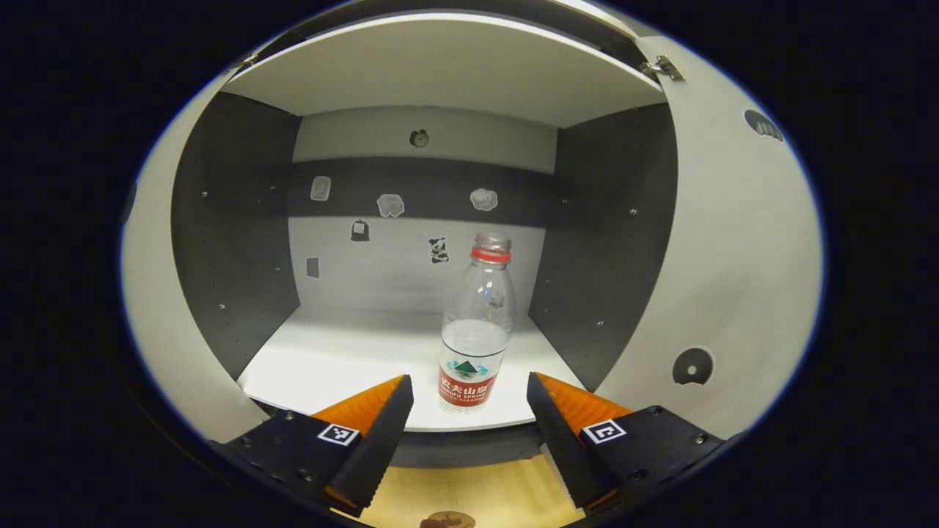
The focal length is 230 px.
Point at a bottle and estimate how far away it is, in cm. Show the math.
Pixel: (480, 309)
Edge pixels: (443, 318), (511, 329)
Size in the image = √((511 − 443)² + (329 − 318)²) = 69 px
Real size ≈ 5.8 cm
Distance = focal length × real size / size in the image = 230 × 5.8 / 69 = 19.3 cm
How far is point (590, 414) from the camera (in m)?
0.081
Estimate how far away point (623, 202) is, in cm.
22.4
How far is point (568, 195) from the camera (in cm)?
34.7
